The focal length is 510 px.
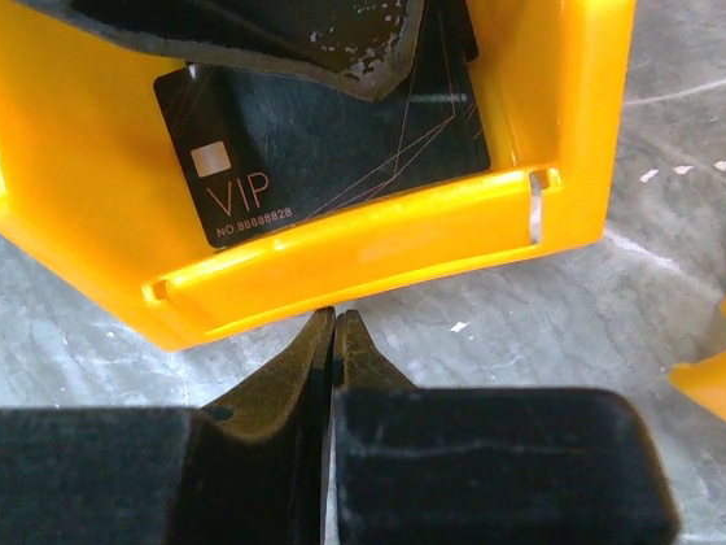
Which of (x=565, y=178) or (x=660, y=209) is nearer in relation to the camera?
(x=565, y=178)

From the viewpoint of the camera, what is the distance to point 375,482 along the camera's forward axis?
0.031 m

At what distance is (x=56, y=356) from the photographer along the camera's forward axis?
0.183 meters

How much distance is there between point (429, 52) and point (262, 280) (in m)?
0.078

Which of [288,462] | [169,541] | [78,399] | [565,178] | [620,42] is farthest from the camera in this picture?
[78,399]

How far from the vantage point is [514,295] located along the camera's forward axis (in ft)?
0.511

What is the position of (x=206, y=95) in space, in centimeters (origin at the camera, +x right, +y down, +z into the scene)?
(-4.7, -5.3, 14.9)

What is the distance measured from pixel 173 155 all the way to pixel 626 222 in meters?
0.136

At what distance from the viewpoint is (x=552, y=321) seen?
0.507 feet

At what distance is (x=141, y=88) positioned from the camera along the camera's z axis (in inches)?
5.64

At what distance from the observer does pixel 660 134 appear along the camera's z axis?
0.479 ft

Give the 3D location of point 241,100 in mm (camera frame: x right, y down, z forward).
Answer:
(-36, -51, 149)

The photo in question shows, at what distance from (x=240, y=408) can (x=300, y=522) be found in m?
0.020

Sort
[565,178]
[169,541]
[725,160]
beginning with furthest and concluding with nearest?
1. [725,160]
2. [565,178]
3. [169,541]

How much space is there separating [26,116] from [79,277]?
3.5cm

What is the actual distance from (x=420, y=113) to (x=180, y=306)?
83mm

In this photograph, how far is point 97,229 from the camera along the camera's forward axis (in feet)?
0.373

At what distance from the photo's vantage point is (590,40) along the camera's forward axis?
3.20 inches

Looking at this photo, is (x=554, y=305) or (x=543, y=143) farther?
(x=554, y=305)

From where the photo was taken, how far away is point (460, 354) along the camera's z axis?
0.160m

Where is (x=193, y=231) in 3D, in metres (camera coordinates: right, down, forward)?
(-0.051, -0.012, 0.151)

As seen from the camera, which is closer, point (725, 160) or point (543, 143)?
point (543, 143)

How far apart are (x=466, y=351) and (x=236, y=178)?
0.088 m
